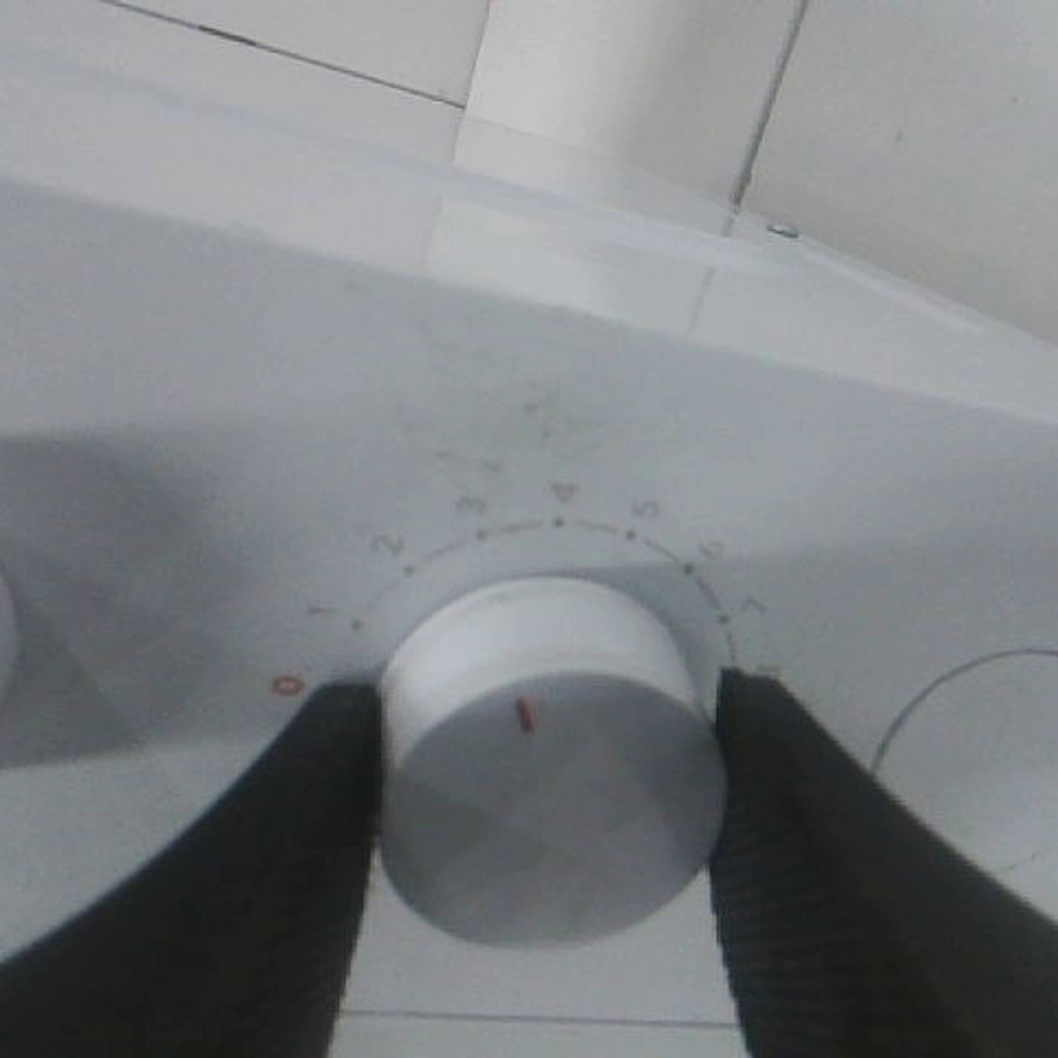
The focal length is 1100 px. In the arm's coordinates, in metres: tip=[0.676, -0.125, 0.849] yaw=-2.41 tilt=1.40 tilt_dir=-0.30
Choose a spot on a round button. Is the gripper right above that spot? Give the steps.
Round button: pixel (1001, 763)
Where the gripper would land: (540, 772)
Gap right in the picture: about 0.001 m
Gap up in the picture: about 0.010 m
Picture right, in the arm's axes = (cos(yaw), sin(yaw)) = (cos(-2.41), sin(-2.41)) = (-0.744, -0.668)
Picture up, in the arm's axes = (-sin(yaw), cos(yaw)) = (0.668, -0.744)
Move = gap right * picture right + gap up * picture up = 0.001 * (-0.744, -0.668) + 0.010 * (0.668, -0.744) = (0.006, -0.008) m
New position = tip + move = (0.676, -0.125) + (0.006, -0.008) = (0.682, -0.133) m
Length of the move = sqrt(0.006^2 + (-0.008)^2) = 0.010 m
Lined up (within 0.02 m)? 0.010 < 0.02, so yes
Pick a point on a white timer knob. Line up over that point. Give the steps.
White timer knob: pixel (543, 772)
Where the gripper would land: (540, 772)
Gap right in the picture: about 0.013 m
Gap up in the picture: about -0.005 m
Picture right, in the arm's axes = (cos(yaw), sin(yaw)) = (cos(-2.41), sin(-2.41)) = (-0.744, -0.668)
Picture up, in the arm's axes = (-sin(yaw), cos(yaw)) = (0.668, -0.744)
Move = gap right * picture right + gap up * picture up = 0.013 * (-0.744, -0.668) + (-0.005) * (0.668, -0.744) = (-0.013, -0.005) m
New position = tip + move = (0.676, -0.125) + (-0.013, -0.005) = (0.663, -0.130) m
Length of the move = sqrt((-0.013)^2 + (-0.005)^2) = 0.014 m
Lined up to begin with (within 0.02 m)? 0.014 < 0.02, so yes
